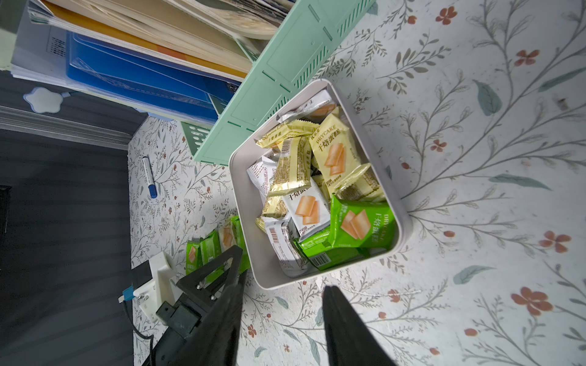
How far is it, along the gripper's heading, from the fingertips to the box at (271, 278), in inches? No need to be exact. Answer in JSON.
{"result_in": 5}

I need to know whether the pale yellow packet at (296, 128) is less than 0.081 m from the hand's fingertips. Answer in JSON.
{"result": false}

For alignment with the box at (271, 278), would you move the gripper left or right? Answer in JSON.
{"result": "left"}

